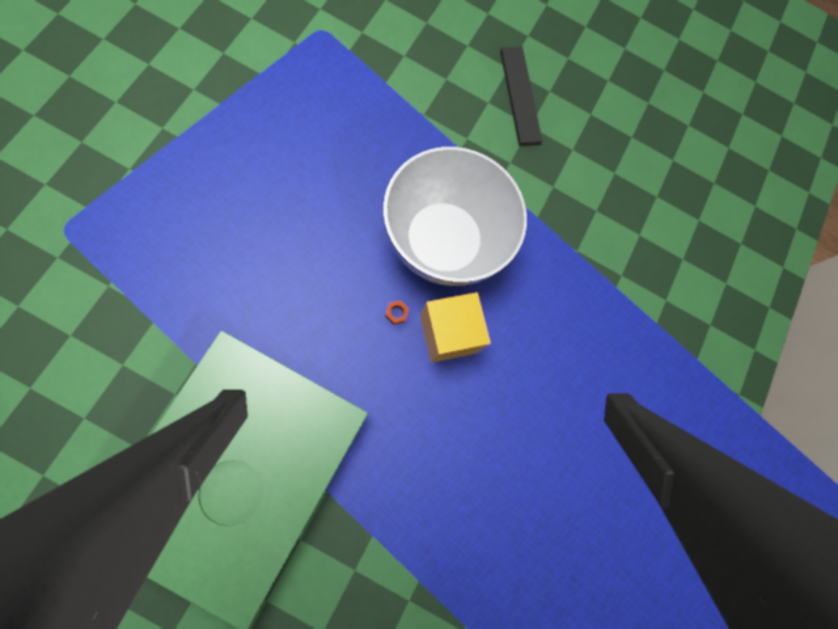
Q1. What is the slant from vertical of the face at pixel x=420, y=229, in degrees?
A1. 90°

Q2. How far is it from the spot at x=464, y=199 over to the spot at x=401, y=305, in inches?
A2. 4.2 in

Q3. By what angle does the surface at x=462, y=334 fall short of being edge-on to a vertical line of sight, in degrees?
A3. 90°

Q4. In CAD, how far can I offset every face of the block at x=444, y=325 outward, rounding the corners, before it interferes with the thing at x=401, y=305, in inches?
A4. 0.4 in

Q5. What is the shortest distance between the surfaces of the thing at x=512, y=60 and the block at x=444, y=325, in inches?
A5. 6.2 in

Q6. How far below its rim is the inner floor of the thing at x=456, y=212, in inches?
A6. 1.9 in

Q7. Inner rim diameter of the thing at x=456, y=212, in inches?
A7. 4.1 in

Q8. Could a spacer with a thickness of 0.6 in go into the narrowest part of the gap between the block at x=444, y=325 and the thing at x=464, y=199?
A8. no

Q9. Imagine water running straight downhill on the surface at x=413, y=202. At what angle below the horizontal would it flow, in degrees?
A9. 50°

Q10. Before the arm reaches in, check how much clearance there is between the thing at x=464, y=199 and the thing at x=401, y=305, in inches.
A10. 1.0 in

